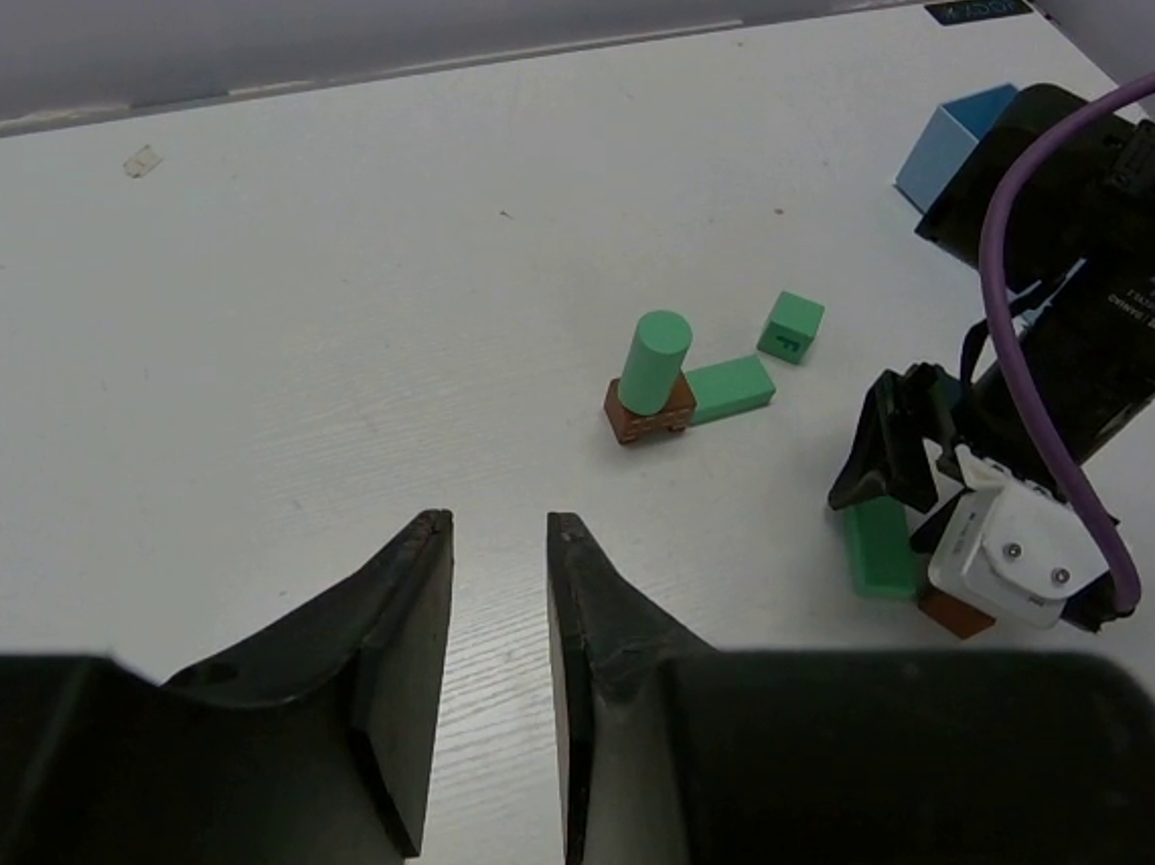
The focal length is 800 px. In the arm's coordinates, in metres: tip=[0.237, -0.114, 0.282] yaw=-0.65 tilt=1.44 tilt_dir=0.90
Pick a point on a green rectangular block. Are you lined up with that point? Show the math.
Green rectangular block: at (728, 389)
Spot straight below the gripper: (457, 773)
Offset right in the image ≈ 0.155 m
Offset up in the image ≈ 0.218 m
Image right, in the arm's axes = (cos(yaw), sin(yaw)) = (cos(-0.65), sin(-0.65)) = (0.796, -0.605)
Image up, in the arm's axes = (-sin(yaw), cos(yaw)) = (0.605, 0.796)
Move = offset right × image right + offset up × image up = 0.155 × (0.796, -0.605) + 0.218 × (0.605, 0.796) = (0.255, 0.080) m
Target = tip + move = (0.237, -0.114) + (0.255, 0.080) = (0.492, -0.034) m
Distance to move = √(0.255² + 0.080²) = 0.267 m
Lined up (within 0.02 m)? 0.267 ≥ 0.02, so no
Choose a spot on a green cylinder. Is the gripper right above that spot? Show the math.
Green cylinder: at (665, 335)
Spot straight below the gripper: (457, 773)
Offset right in the image ≈ 0.095 m
Offset up in the image ≈ 0.199 m
Image right, in the arm's axes = (cos(yaw), sin(yaw)) = (cos(-0.65), sin(-0.65)) = (0.796, -0.605)
Image up, in the arm's axes = (-sin(yaw), cos(yaw)) = (0.605, 0.796)
Move = offset right × image right + offset up × image up = 0.095 × (0.796, -0.605) + 0.199 × (0.605, 0.796) = (0.196, 0.101) m
Target = tip + move = (0.237, -0.114) + (0.196, 0.101) = (0.433, -0.013) m
Distance to move = √(0.196² + 0.101²) = 0.220 m
Lined up (within 0.02 m)? 0.220 ≥ 0.02, so no
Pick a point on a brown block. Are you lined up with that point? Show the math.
Brown block: at (673, 420)
Spot straight below the gripper: (457, 773)
Offset right in the image ≈ 0.118 m
Offset up in the image ≈ 0.194 m
Image right, in the arm's axes = (cos(yaw), sin(yaw)) = (cos(-0.65), sin(-0.65)) = (0.796, -0.605)
Image up, in the arm's axes = (-sin(yaw), cos(yaw)) = (0.605, 0.796)
Move = offset right × image right + offset up × image up = 0.118 × (0.796, -0.605) + 0.194 × (0.605, 0.796) = (0.211, 0.083) m
Target = tip + move = (0.237, -0.114) + (0.211, 0.083) = (0.448, -0.031) m
Distance to move = √(0.211² + 0.083²) = 0.227 m
Lined up (within 0.02 m)? 0.227 ≥ 0.02, so no
